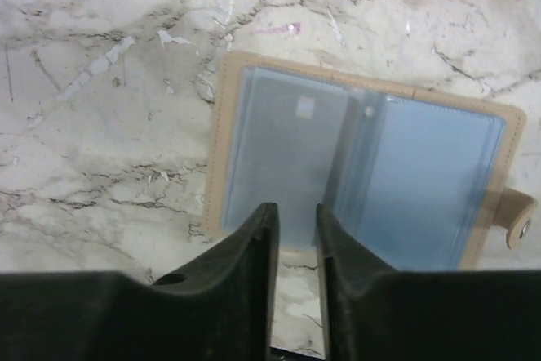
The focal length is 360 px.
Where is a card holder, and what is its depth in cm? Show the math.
Position in the image: (384, 149)
Edges: (213, 140), (534, 204)
Size in pixels = √((534 − 213)² + (204 − 140)²) = 327 px
Actual size ≈ 17.0 cm
Distance = focal length × actual size / size in pixels = 360 × 17.0 / 327 = 18.7 cm
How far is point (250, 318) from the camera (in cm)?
9.3
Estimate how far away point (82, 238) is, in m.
0.22
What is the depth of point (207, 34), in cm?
18.5
